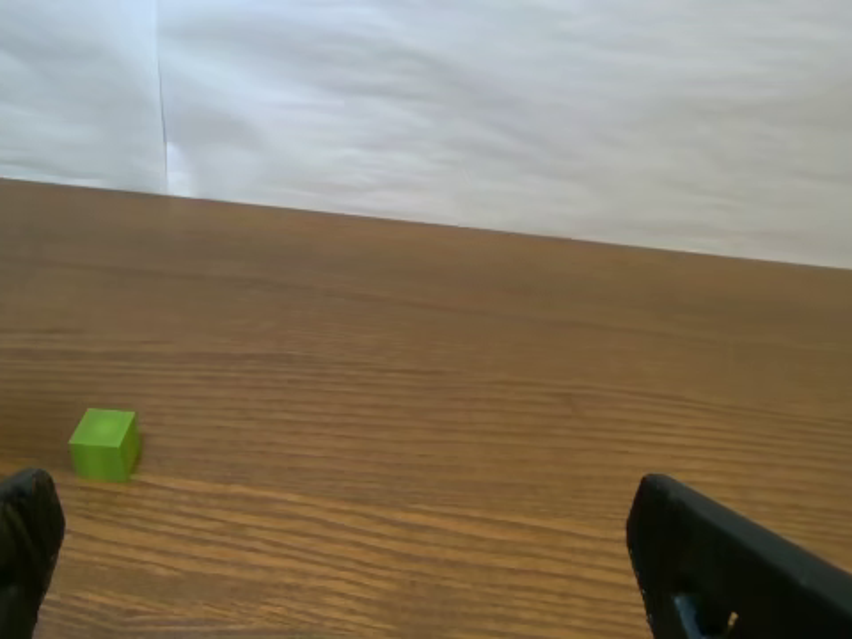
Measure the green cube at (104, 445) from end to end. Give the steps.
Actual span ≈ 3.6 cm
Opposite edges: (101, 480), (108, 411)
Span in pixels = √((108 - 101)² + (480 - 411)²) = 69 px
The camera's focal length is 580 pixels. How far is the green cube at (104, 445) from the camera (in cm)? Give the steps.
Distance = focal length · actual span / span in pixels = 580 · 3.6 / 69 = 30.3 cm
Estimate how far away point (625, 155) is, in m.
0.575
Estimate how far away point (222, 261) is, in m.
0.523
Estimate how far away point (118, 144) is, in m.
0.611
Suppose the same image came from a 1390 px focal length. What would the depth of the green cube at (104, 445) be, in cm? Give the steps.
Distance = focal length · actual span / span in pixels = 1390 · 3.6 / 69 = 72.5 cm
